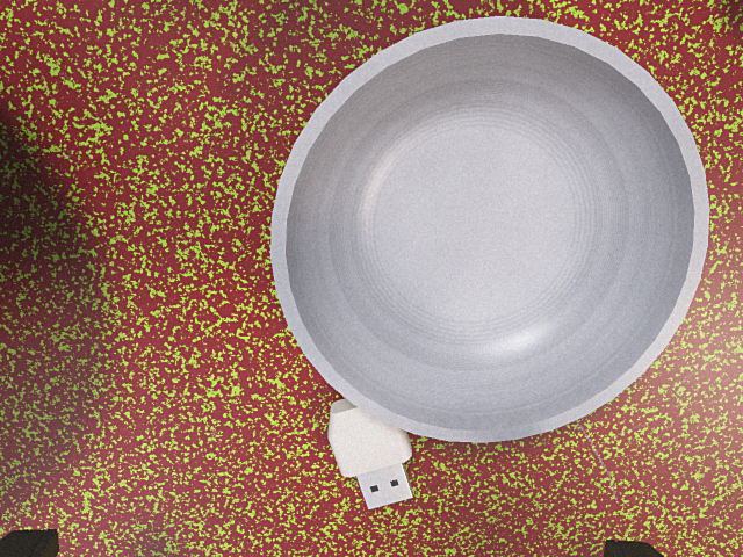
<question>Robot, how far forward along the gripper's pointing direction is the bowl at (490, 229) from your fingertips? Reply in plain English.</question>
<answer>The axial distance from the jaws to the bowl is 3.8 cm.</answer>
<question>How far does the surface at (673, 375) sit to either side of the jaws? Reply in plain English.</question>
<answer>The horizontal offset in the image from the tool tip to the surface at (673, 375) is 8.4 cm right.</answer>
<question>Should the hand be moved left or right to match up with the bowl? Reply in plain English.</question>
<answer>Horizontally, the bowl is offset from the gripper to the right.</answer>
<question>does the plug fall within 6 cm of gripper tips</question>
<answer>Yep.</answer>
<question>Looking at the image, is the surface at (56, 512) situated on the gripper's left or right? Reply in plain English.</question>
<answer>With respect to the fingers, the surface at (56, 512) is located on the left.</answer>
